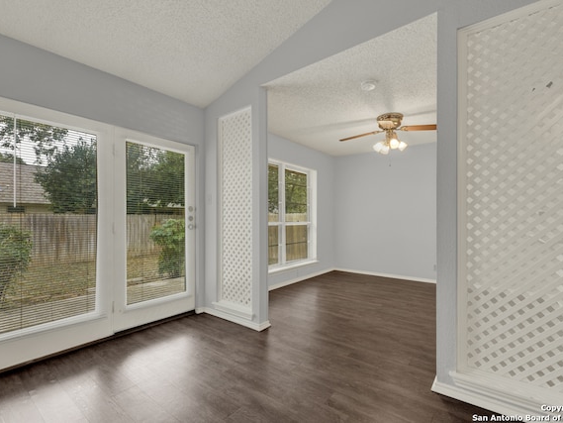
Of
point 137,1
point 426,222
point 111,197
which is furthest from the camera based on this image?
point 426,222

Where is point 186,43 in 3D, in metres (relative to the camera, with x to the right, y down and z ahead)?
(-0.87, -1.55, 2.51)

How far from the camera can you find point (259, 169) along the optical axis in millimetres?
2929

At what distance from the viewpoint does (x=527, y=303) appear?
63.2 inches

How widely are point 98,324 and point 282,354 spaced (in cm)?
179

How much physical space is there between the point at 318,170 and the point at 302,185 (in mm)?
497

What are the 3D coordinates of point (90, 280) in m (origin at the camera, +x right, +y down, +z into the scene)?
(-1.82, 0.66, 2.64)

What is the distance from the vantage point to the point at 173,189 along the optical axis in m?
3.27

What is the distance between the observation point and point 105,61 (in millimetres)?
2571

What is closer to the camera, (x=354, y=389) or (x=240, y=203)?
(x=354, y=389)

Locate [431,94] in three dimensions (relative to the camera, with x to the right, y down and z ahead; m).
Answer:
(1.67, -1.29, 2.94)

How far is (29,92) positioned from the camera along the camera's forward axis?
2268 mm

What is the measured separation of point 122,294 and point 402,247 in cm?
471

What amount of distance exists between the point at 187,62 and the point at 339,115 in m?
1.95

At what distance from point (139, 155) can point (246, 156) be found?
1160 mm

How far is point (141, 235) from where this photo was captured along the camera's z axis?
9.87ft

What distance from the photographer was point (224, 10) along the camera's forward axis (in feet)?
7.31

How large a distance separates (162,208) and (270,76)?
1.89 metres

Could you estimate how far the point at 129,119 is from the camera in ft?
9.36

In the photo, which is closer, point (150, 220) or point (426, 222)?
point (150, 220)

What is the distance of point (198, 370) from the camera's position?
2118mm

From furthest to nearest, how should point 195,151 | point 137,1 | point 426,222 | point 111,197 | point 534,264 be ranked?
point 426,222
point 195,151
point 111,197
point 137,1
point 534,264
